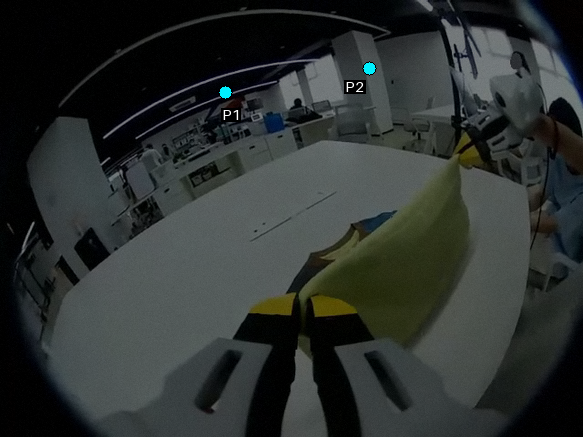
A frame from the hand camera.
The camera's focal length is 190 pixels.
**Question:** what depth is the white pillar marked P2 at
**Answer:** Around 325.7 centimetres.

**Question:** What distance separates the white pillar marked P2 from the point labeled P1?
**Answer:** About 481.5 centimetres, straight-line.

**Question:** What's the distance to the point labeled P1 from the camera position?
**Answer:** The depth is 540.9 centimetres.

